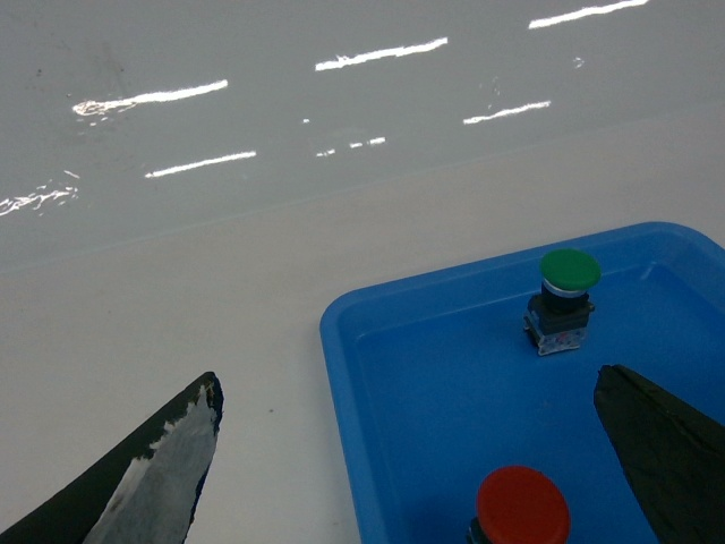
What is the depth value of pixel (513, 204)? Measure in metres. 0.489 m.
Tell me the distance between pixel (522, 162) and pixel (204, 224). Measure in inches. 15.0 in.
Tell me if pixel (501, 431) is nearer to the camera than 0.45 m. Yes.
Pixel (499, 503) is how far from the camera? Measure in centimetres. 19.3 cm.
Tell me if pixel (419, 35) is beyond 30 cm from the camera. Yes.
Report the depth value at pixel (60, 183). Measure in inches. 19.0 in.
